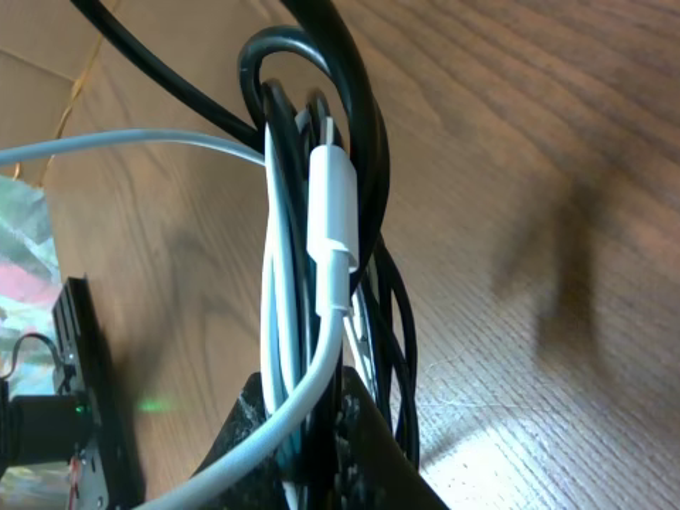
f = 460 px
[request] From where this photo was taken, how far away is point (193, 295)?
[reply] Roughly 15.5 in
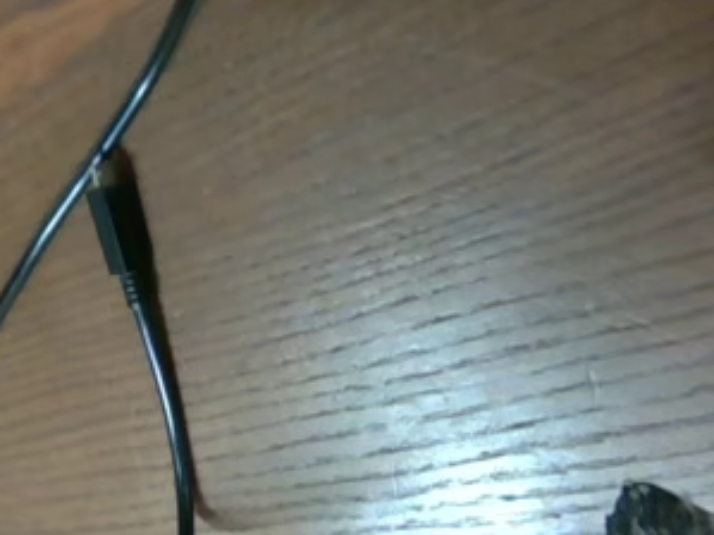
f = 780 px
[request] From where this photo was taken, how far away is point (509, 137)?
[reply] Roughly 6.1 in
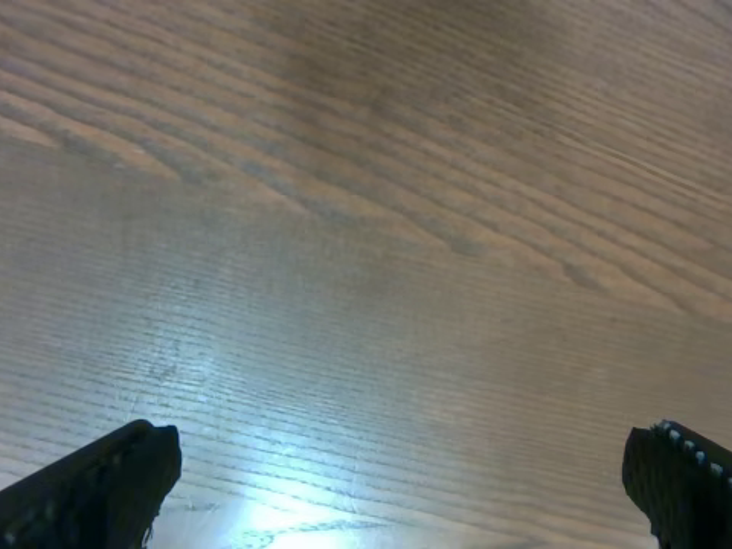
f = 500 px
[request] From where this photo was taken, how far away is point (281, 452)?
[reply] Roughly 12.1 in
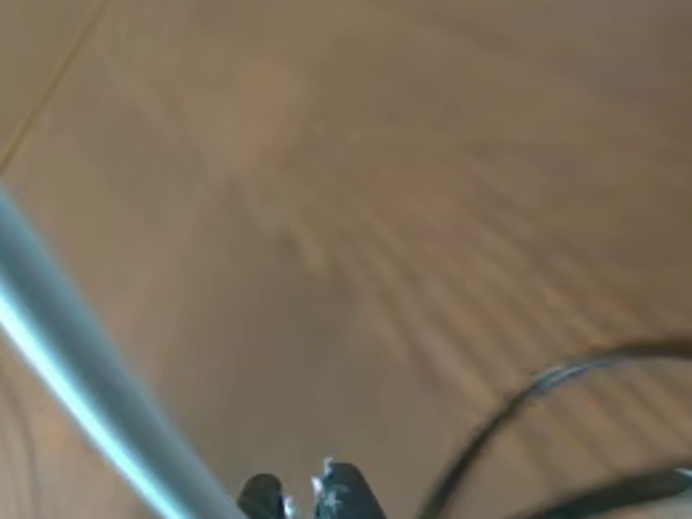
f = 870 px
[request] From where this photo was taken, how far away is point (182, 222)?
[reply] Roughly 22.5 in
